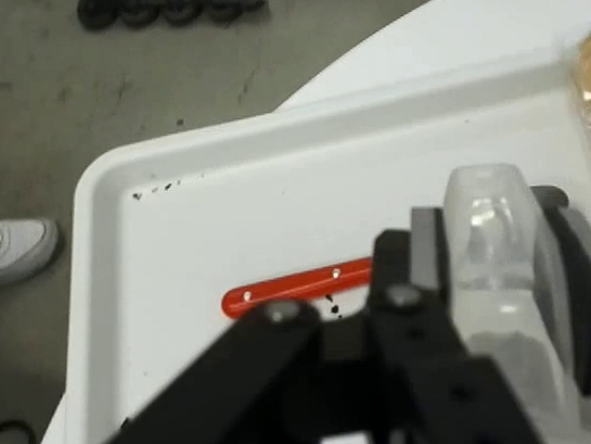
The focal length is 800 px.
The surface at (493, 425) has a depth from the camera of nine centimetres.
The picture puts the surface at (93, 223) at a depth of forty-eight centimetres.
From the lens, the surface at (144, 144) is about forty-nine centimetres away.
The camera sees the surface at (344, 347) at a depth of twelve centimetres.
